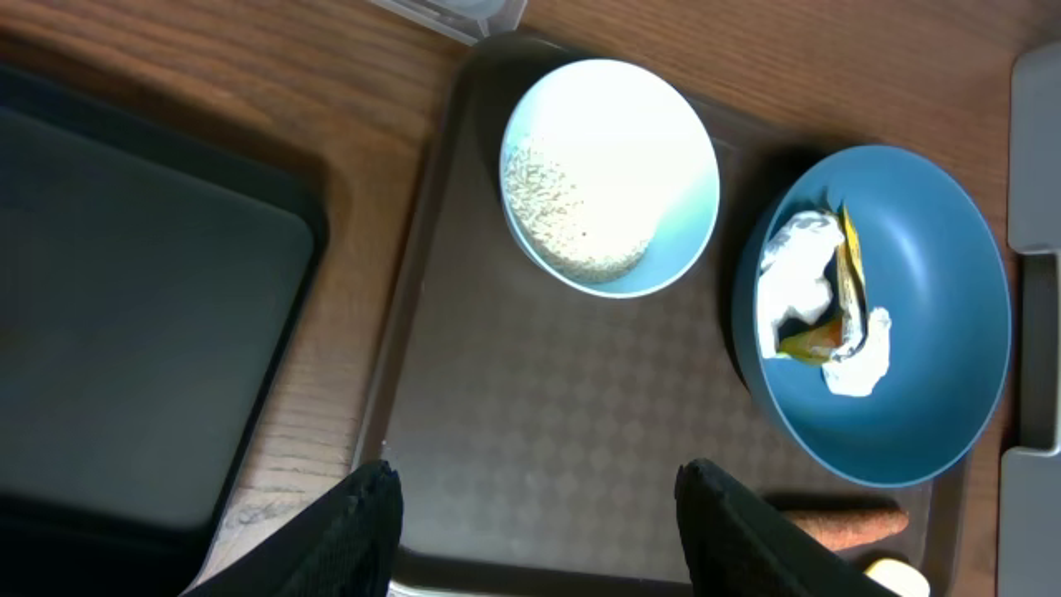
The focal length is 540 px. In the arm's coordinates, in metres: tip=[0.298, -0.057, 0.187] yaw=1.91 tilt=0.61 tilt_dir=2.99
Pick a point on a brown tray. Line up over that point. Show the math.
Brown tray: pixel (554, 390)
Where the gripper would land: (413, 390)
Error right in the image ≈ 0.077 m
Error up in the image ≈ -0.002 m
Image right, in the arm's axes = (cos(yaw), sin(yaw)) = (cos(1.91), sin(1.91)) = (-0.333, 0.943)
Image up, in the arm's axes = (-sin(yaw), cos(yaw)) = (-0.943, -0.333)
Move = error right × image right + error up × image up = 0.077 × (-0.333, 0.943) + (-0.002) × (-0.943, -0.333) = (-0.024, 0.073) m
Goal = tip + move = (0.298, -0.057) + (-0.024, 0.073) = (0.274, 0.016) m
Distance to move = √((-0.024)² + 0.073²) = 0.077 m
Lined up before the move (within 0.02 m)? 0.077 ≥ 0.02, so no
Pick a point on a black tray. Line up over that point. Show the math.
Black tray: pixel (163, 234)
Where the gripper would land: (413, 390)
Error right in the image ≈ -0.118 m
Error up in the image ≈ 0.074 m
Image right, in the arm's axes = (cos(yaw), sin(yaw)) = (cos(1.91), sin(1.91)) = (-0.333, 0.943)
Image up, in the arm's axes = (-sin(yaw), cos(yaw)) = (-0.943, -0.333)
Move = error right × image right + error up × image up = -0.118 × (-0.333, 0.943) + 0.074 × (-0.943, -0.333) = (-0.030, -0.136) m
Goal = tip + move = (0.298, -0.057) + (-0.030, -0.136) = (0.268, -0.193) m
Distance to move = √((-0.030)² + (-0.136)²) = 0.139 m
Lined up before the move (within 0.02 m)? 0.139 ≥ 0.02, so no
